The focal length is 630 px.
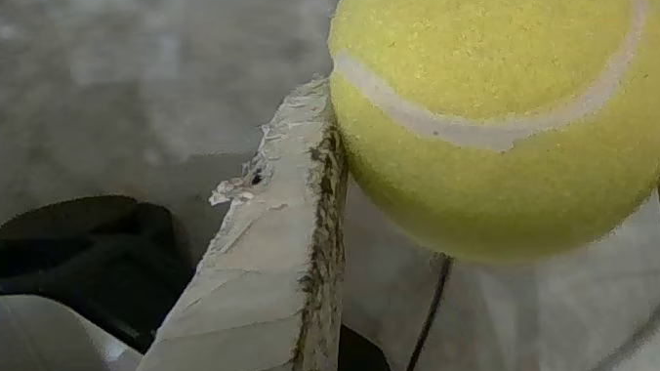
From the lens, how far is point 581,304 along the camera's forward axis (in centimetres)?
53.6

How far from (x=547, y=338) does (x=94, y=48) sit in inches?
18.54

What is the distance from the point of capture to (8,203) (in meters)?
0.64

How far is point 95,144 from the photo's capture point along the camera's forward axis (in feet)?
1.97

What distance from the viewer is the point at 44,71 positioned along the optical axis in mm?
591

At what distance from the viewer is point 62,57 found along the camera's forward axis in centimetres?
58.3

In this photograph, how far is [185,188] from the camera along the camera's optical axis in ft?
1.94

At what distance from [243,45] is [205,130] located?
0.08 metres

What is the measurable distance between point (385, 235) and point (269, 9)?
0.22 metres

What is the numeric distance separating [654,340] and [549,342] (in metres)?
0.09

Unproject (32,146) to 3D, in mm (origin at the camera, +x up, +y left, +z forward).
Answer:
(37, 260, 616)

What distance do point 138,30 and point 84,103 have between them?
3.32 inches

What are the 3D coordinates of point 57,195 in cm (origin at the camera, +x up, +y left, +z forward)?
(-0.7, 24.2, 62.5)

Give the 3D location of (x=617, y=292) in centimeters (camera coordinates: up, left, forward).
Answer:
(-9.6, -25.2, 52.5)

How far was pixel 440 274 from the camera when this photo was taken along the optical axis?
1.829ft

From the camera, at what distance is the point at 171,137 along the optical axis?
0.58 m

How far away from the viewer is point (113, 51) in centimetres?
57.0
